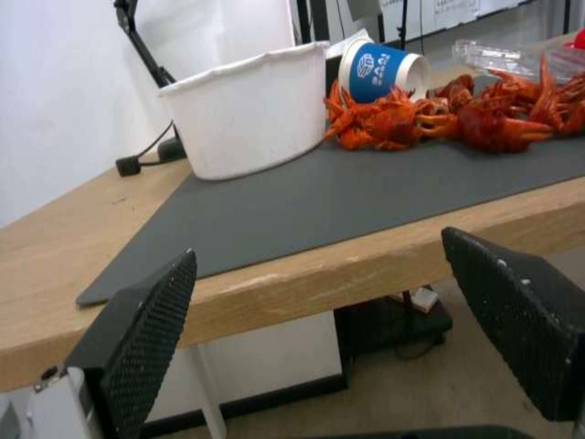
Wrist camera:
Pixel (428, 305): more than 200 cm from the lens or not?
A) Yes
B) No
B
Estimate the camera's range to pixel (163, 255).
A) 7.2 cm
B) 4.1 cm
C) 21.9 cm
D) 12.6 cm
C
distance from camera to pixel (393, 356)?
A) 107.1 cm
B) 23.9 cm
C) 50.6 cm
A
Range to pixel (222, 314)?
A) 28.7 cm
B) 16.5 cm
B
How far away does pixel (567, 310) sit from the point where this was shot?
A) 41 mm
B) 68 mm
B
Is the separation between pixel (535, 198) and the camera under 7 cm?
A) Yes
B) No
B
